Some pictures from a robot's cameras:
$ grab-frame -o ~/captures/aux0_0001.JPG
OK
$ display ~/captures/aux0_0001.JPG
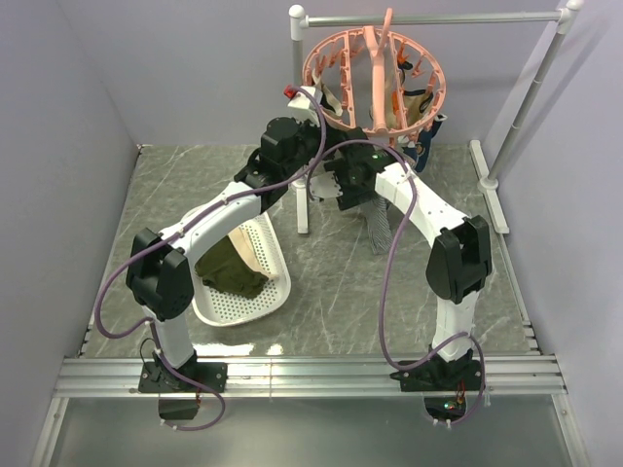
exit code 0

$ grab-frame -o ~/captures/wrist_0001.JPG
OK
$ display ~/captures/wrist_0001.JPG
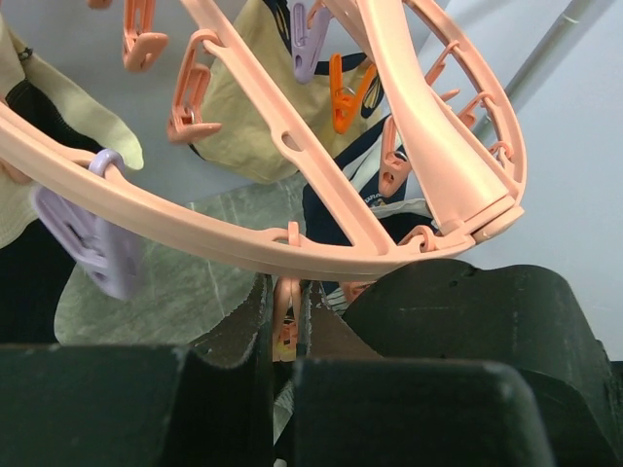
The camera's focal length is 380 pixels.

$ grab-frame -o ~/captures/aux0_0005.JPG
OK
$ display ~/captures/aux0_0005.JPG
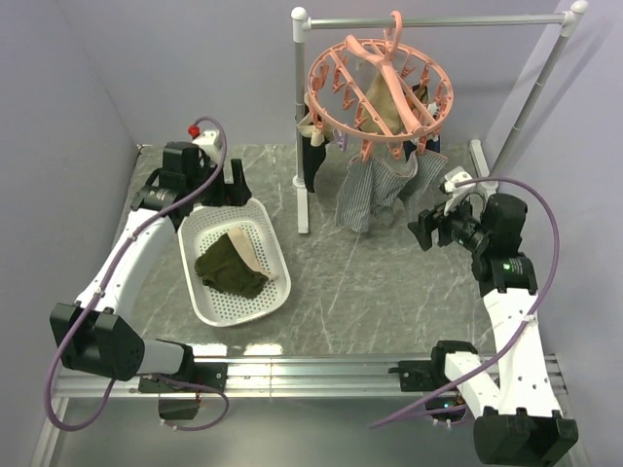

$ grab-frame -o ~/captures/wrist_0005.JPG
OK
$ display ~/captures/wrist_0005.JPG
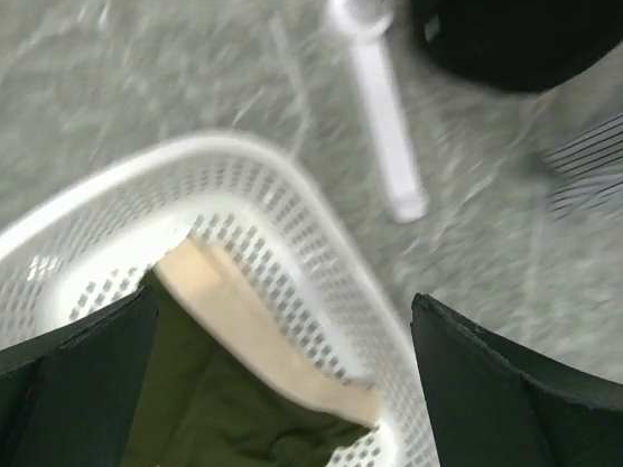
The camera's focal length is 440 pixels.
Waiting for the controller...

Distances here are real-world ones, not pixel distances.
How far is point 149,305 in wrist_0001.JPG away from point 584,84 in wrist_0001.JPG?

0.613 m

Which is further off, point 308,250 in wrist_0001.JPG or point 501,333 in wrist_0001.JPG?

point 308,250 in wrist_0001.JPG

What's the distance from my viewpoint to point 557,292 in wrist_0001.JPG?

0.096 m

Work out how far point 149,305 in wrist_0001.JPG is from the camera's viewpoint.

0.461 m

